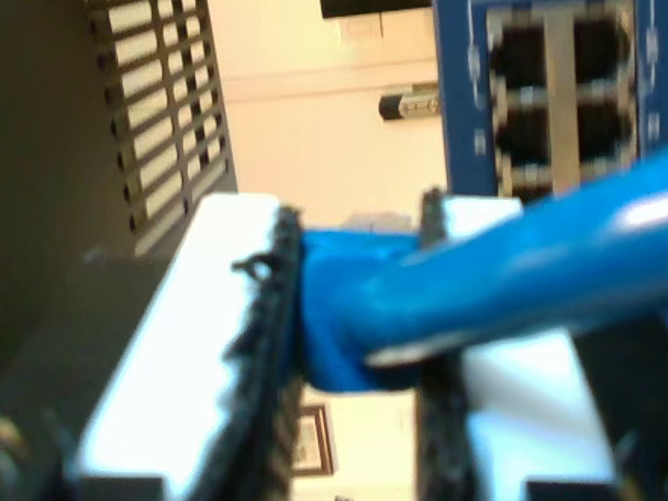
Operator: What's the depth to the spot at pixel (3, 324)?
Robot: 31.3 cm
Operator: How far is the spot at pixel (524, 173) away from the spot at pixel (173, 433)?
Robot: 11.6 cm
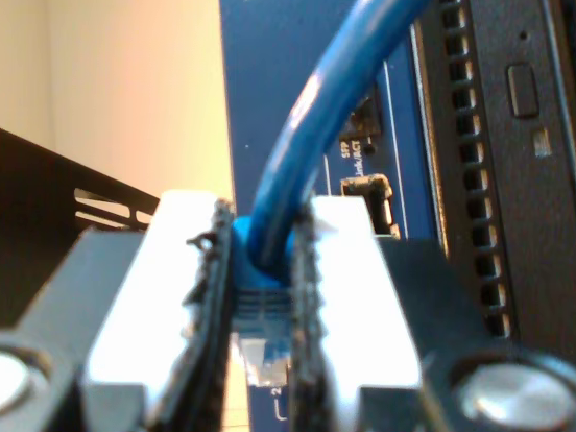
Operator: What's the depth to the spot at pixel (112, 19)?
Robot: 312.6 cm
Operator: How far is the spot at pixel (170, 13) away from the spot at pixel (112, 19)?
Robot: 28.6 cm
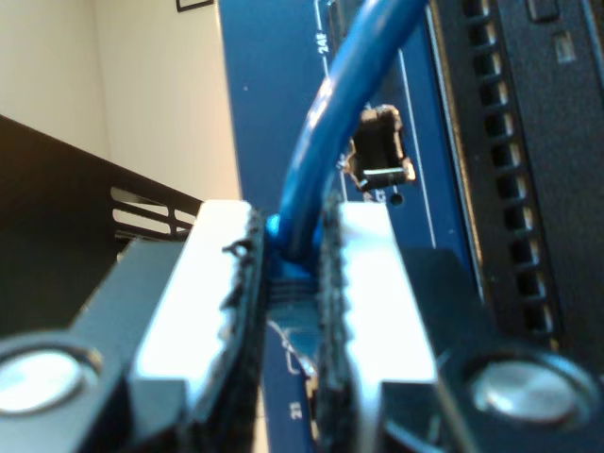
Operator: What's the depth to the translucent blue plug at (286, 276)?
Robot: 10.2 cm
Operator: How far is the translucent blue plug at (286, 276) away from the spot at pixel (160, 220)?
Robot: 35.7 cm
